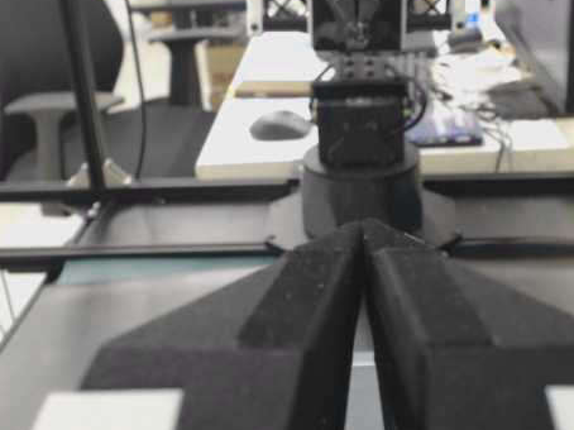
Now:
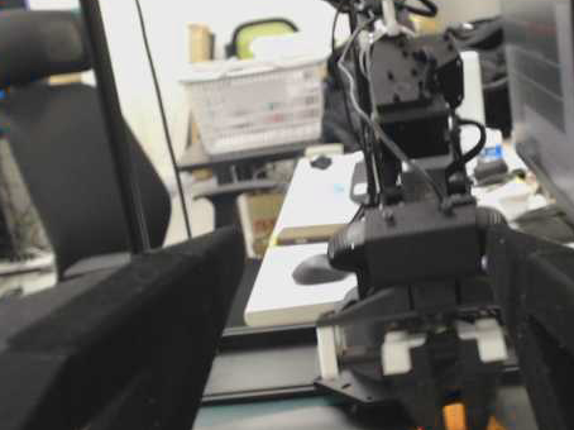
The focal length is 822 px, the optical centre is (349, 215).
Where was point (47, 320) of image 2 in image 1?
on the gripper
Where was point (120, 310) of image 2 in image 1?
on the gripper
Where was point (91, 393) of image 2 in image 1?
on the gripper
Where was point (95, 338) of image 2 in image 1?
on the gripper
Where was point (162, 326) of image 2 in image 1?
on the gripper
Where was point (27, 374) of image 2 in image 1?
on the gripper
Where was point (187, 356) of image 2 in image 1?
on the gripper
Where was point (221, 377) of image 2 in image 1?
[166, 230]
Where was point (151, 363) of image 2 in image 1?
on the gripper
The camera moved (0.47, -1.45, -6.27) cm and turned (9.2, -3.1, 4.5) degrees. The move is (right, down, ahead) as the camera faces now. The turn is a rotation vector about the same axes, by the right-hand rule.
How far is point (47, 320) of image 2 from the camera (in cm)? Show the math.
In image 1: it moves with the camera, so can't triangulate
Estimated depth ≈ 9.5 cm
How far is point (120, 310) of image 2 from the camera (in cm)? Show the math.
In image 1: it moves with the camera, so can't triangulate
Estimated depth ≈ 9.9 cm
